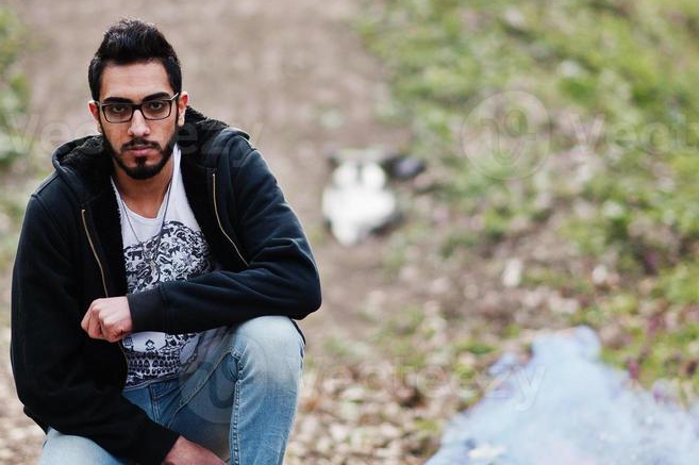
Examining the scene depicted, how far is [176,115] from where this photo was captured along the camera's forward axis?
3.23 metres

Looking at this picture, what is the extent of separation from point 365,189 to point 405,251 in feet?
2.05

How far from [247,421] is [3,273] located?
164 inches

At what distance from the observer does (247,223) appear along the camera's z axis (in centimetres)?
329

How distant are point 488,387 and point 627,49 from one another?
464 cm

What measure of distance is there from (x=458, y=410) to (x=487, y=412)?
0.20 metres

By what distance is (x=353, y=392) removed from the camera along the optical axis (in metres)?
5.65

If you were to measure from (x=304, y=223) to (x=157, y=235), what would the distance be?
406cm

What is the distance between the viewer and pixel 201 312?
3.10m

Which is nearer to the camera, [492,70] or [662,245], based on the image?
[662,245]

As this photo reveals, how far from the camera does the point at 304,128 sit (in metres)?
8.06

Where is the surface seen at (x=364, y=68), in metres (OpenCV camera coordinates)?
(0.12, -1.31, 8.61)

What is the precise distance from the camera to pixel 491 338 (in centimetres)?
597

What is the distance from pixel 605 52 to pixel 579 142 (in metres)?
1.67

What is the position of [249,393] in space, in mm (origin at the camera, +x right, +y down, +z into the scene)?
(-291, 462, 3155)

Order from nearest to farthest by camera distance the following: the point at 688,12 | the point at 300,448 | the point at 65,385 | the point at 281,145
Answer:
the point at 65,385
the point at 300,448
the point at 281,145
the point at 688,12

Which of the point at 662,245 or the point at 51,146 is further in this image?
the point at 51,146

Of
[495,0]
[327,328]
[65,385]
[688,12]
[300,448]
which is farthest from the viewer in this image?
[688,12]

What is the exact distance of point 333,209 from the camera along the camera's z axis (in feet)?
23.9

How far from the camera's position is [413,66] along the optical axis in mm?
8518

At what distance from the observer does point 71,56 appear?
888cm

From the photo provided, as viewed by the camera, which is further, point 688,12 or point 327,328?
point 688,12

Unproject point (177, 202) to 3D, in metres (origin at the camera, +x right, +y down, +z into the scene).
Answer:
(-0.53, -0.09, 3.34)
